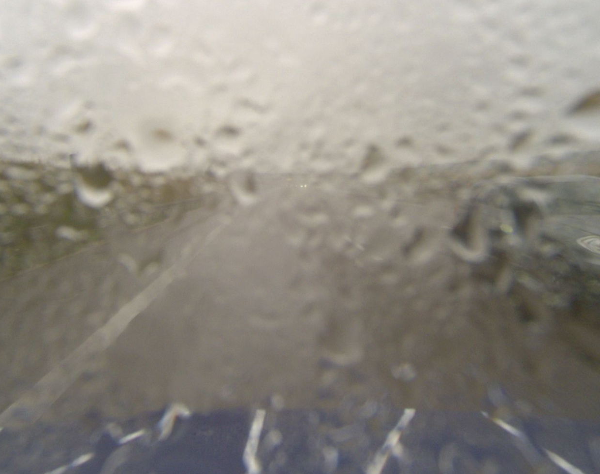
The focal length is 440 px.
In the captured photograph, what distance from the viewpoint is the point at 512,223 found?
791 cm

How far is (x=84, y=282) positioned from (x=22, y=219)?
31.1 feet

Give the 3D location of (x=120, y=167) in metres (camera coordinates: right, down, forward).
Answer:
(-15.97, -6.15, 37.10)

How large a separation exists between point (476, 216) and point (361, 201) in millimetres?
13619

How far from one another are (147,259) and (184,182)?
1667 inches

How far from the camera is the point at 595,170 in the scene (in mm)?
47072

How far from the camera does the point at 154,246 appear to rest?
12.0 m

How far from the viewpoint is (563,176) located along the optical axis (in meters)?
50.3

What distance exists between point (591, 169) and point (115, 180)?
153 feet

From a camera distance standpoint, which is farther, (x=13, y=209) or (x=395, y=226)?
(x=13, y=209)

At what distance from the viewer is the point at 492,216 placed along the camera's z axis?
8.12 meters

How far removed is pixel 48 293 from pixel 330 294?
7.19 m

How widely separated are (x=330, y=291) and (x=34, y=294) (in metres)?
7.35

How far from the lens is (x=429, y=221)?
9860 mm

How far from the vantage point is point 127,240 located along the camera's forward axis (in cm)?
1367

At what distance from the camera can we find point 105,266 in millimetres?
9237

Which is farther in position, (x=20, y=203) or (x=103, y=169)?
(x=103, y=169)

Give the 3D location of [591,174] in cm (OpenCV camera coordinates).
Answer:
(2900, -657, 4671)

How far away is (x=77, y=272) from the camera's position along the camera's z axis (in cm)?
848

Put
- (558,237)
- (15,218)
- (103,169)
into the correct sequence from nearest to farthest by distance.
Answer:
(558,237) → (15,218) → (103,169)

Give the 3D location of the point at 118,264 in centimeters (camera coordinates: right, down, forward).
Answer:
(-404, 57, 950)

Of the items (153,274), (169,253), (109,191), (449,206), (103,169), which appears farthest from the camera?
(103,169)

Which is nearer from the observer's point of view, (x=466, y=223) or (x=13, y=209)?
(x=466, y=223)
